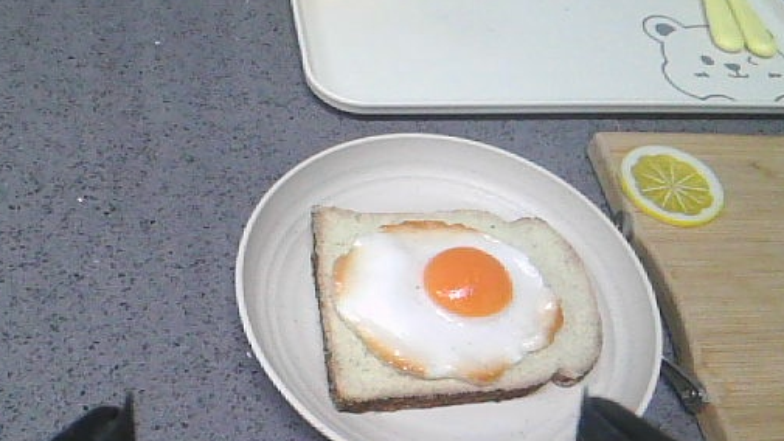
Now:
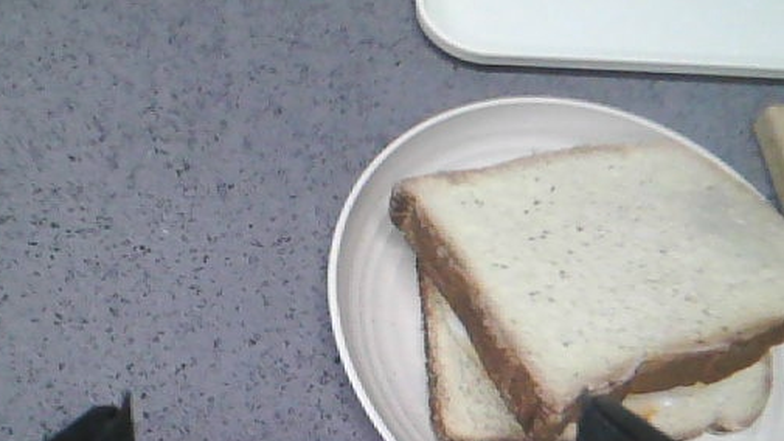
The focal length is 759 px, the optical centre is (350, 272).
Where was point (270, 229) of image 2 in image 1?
[188, 253]
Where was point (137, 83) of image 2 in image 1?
[67, 144]
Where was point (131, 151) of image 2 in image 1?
[63, 199]
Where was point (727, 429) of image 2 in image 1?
[568, 377]
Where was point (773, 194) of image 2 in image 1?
[605, 202]
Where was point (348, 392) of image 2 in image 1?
[260, 377]
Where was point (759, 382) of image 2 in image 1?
[593, 340]
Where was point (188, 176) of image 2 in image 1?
[114, 216]
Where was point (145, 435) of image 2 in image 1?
hidden
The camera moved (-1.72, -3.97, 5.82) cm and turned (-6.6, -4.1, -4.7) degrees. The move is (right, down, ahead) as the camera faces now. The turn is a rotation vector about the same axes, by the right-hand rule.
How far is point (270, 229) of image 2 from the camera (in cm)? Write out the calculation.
In image 1: (188, 253)
Lens distortion: small
Without the rotation = (188, 253) rotated by (6.6, 4.1, 4.7) degrees = (248, 155)
Shift in y = 155 - 229 = -74 px
Pixels from centre = 155 - 272 = -117 px
Depth = (focal length · move down - pixels from centre · move ahead) / shift = (759 · (-3.97) - (-117) · 5.82) / (-74) = (-3013.23 - (-680.94)) / (-74) = -2332.29 / (-74) = 31.5 cm
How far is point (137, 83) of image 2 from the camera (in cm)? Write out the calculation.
In image 1: (67, 144)
Lens distortion: small
Without the rotation = (67, 144) rotated by (6.6, 4.1, 4.7) degrees = (135, 35)
Shift in y = 35 - 83 = -48 px
Pixels from centre = 35 - 272 = -237 px
Depth = (focal length · move down - pixels from centre · move ahead) / shift = (759 · (-3.97) - (-237) · 5.82) / (-48) = (-3013.23 - (-1379.34)) / (-48) = -1633.89 / (-48) = 34.0 cm
